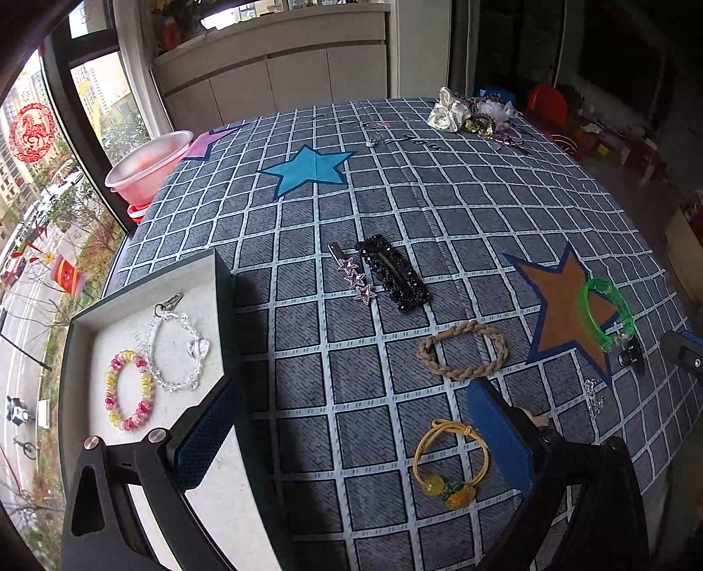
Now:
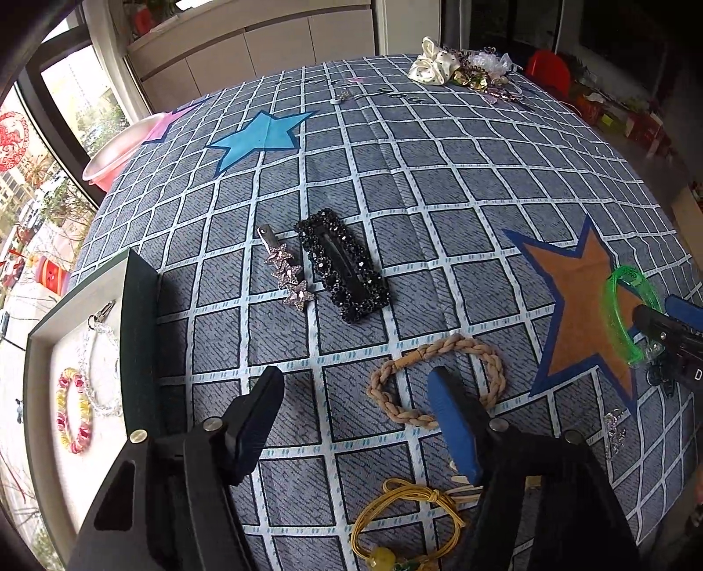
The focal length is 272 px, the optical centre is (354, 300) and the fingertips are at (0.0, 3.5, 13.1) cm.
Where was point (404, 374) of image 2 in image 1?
[441, 346]
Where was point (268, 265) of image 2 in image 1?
[339, 272]
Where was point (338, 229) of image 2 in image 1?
[389, 250]
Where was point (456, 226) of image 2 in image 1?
[470, 251]
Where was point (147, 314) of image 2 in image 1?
[228, 305]
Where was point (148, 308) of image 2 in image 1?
[228, 300]
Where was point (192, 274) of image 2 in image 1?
[268, 276]
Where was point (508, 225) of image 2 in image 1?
[507, 251]
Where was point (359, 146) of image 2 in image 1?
[396, 187]
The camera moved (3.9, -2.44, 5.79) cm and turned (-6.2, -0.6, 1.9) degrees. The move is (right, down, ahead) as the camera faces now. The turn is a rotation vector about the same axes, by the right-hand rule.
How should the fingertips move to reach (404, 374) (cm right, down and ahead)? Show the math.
In image 1: (441, 346)
Lens distortion: small
Without the rotation = (441, 346) rotated by (6.2, 0.6, -1.9) degrees = (444, 313)
Shift in y = 313 − 374 = -61 px
Pixels from centre = 313 − 300 = 13 px
Depth = (focal length × move down − pixels from centre × move ahead) / shift = (272 × (-2.44) − 13 × 5.79) / (-61) = (-663.68 − 75.27) / (-61) = -738.95 / (-61) = 12.1 cm
Right of the camera = (x − centre x) × depth / focal length = (404 − 354) × 12.1 / 272 = 2.2 cm
Down from the camera = (y − centre y) × depth / focal length = (374 − 300) × 12.1 / 272 = 3.3 cm
Offset = (right, down, depth) − fingertips = (2.2, 3.3, 12.1) − (0.0, 3.5, 13.1) = (2.2, -0.2, -1.0) cm
Is that point where the fingertips would close? maybe
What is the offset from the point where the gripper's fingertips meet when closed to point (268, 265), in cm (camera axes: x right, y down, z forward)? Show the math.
In image 1: (339, 272)
Lens distortion: small
Without the rotation = (339, 272) rotated by (6.2, 0.6, -1.9) degrees = (340, 242)
Shift in x = 340 − 268 = 72 px
Pixels from centre = 340 − 354 = -14 px
Depth = (focal length × move right − pixels from centre × move ahead) / shift = (272 × 3.9 − (-14) × 5.79) / 72 = (1060.8 − (-81.06)) / 72 = 1141.86 / 72 = 15.9 cm
Right of the camera ≈ -5.3 cm
Down from the camera ≈ -2.1 cm
Offset = (right, down, depth) − fingertips = (-5.3, -2.1, 15.9) − (0.0, 3.5, 13.1) = (-5.3, -5.6, 2.8) cm
Is that point where the fingertips would close? no
